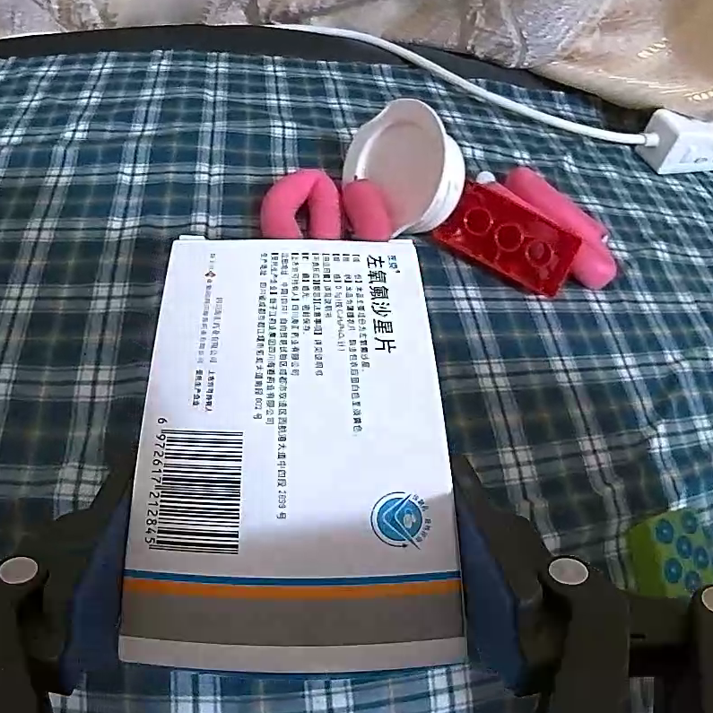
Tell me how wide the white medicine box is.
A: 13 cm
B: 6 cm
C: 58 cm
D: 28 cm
B
